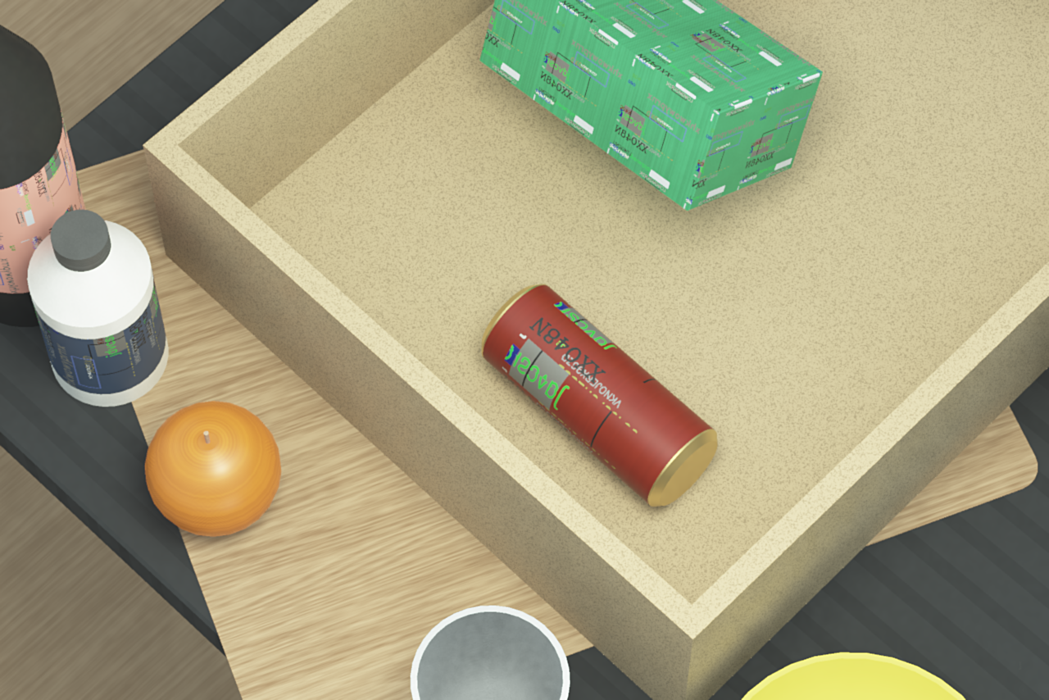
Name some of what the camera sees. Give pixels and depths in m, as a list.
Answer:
- bottle (98,310): 1.628 m
- box (660,87): 1.646 m

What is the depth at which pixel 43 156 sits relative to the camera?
5.261 ft

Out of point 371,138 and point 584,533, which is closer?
point 584,533

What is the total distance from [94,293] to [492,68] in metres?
0.27

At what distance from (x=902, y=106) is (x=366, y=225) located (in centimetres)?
31.8

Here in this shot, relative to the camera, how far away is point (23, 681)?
238.0cm

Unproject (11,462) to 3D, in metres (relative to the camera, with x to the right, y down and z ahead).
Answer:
(-0.406, 0.089, 2.465)

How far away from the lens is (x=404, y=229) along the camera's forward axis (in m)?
1.76

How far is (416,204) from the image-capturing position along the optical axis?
5.808 feet

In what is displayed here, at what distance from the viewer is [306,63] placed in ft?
5.59

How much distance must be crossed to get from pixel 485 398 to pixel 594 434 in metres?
0.08

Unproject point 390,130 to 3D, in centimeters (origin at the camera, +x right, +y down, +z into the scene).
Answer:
(-7.7, -12.6, 179.3)

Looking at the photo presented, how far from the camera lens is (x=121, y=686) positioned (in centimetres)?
237.9

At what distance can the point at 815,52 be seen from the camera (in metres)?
1.82

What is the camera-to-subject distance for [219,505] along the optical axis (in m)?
1.63

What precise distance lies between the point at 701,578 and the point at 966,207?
0.908ft

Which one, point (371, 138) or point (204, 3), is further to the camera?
point (204, 3)

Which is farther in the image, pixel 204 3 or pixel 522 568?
pixel 204 3
